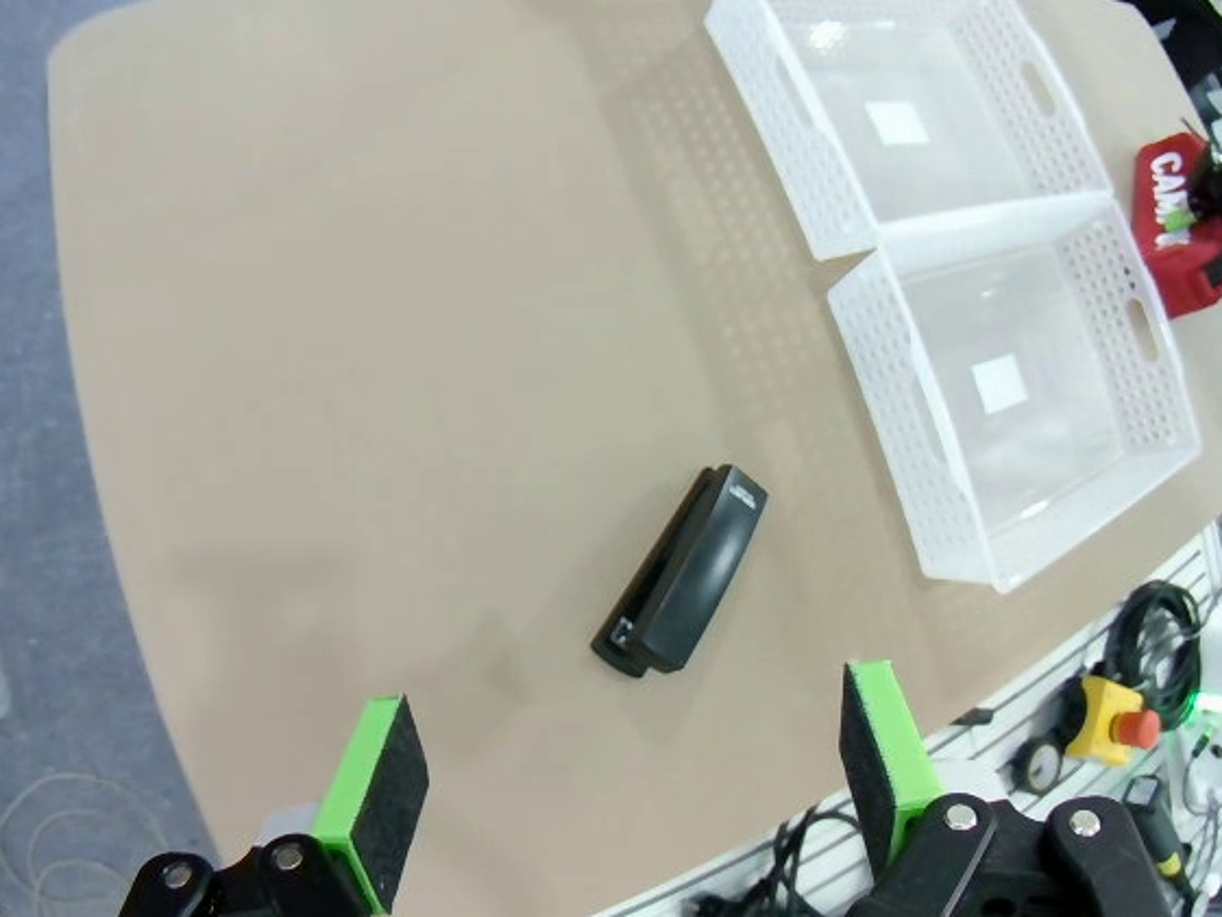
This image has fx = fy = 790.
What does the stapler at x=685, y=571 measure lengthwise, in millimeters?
Roughly 120 millimeters.

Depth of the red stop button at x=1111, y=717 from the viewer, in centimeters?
Roughly 59.9 centimeters.

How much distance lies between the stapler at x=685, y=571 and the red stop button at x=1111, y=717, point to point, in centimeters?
Roughly 55.5 centimeters.

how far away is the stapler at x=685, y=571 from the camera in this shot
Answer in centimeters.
Roughly 37.8 centimeters.

